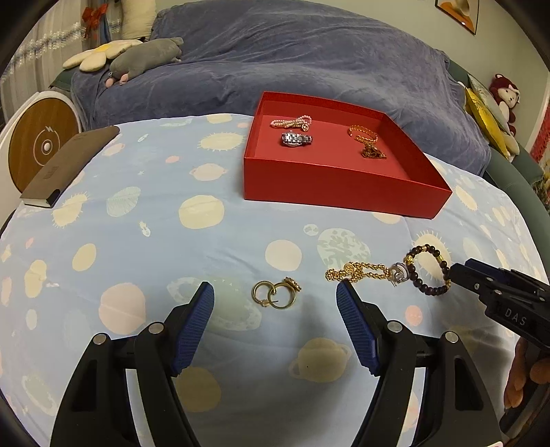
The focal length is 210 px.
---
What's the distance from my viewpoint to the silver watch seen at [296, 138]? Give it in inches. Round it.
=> That's 11 inches.
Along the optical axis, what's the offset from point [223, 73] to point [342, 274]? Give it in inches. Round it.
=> -19 inches.
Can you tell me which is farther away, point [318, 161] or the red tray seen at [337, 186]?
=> That would be point [318, 161].
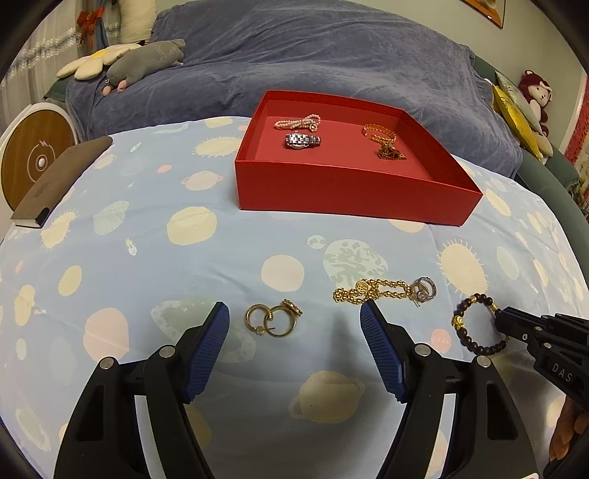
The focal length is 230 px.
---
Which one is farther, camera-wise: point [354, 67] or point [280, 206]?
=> That would be point [354, 67].
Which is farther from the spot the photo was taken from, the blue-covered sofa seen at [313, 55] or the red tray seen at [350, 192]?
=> The blue-covered sofa sits farther back.
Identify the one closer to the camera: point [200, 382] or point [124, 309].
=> Should be point [200, 382].
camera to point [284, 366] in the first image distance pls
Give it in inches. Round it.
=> Its depth is about 5 inches.
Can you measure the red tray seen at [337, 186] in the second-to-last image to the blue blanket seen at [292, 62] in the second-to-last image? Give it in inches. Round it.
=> I get 39 inches.
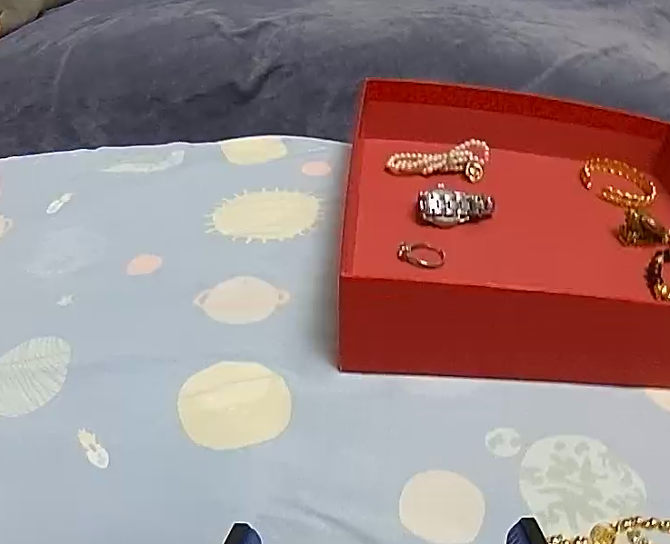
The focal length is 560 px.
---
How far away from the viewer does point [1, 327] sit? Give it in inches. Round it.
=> 10 inches from the camera.
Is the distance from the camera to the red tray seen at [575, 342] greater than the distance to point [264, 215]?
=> no
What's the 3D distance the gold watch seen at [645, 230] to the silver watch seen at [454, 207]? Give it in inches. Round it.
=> My estimate is 5 inches.
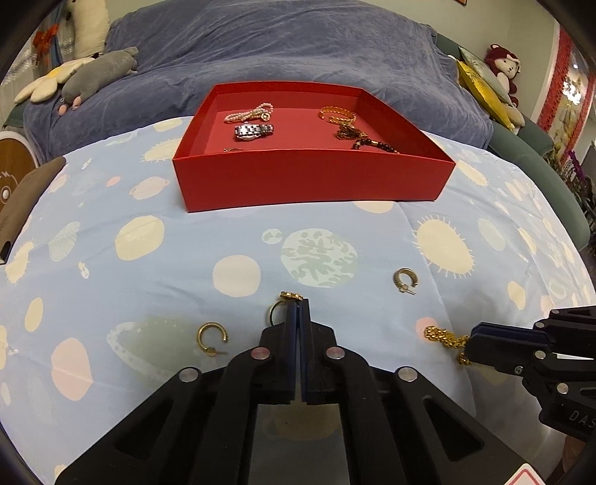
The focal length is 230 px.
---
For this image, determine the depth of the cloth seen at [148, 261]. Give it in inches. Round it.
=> Close to 5 inches.
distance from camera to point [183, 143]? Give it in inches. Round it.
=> It's 6 inches away.
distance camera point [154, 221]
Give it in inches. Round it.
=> Roughly 6 inches from the viewpoint.
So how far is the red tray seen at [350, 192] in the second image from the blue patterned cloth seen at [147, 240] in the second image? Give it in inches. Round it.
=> They're about 7 inches apart.
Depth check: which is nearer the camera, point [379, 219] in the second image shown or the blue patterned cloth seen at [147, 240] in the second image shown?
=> Going with the blue patterned cloth seen at [147, 240] in the second image shown.
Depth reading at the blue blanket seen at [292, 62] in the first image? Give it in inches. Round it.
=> Close to 32 inches.
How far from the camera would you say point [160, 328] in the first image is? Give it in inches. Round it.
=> 3 inches.
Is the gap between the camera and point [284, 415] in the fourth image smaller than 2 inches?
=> no
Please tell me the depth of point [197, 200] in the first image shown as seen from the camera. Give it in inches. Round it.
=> Roughly 8 inches.
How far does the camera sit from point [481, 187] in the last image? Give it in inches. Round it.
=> 10 inches or so.
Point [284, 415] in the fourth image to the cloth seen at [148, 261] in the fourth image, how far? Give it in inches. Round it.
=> Around 5 inches.
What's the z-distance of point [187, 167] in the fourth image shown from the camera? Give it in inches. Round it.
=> I'd estimate 5 inches.
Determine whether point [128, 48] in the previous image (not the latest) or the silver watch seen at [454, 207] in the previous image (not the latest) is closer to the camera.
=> The silver watch seen at [454, 207] in the previous image (not the latest) is nearer the lens.
